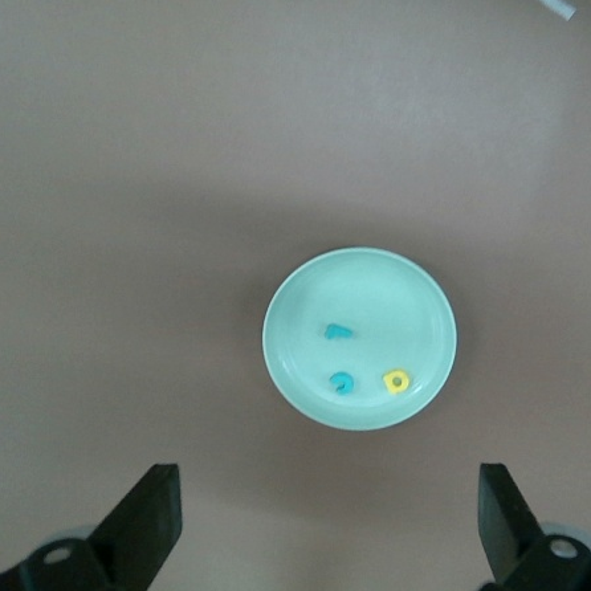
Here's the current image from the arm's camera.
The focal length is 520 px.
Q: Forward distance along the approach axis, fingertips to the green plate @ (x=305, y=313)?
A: 37.7 centimetres ahead.
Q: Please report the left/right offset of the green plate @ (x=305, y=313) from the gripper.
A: That's 5.1 centimetres left.
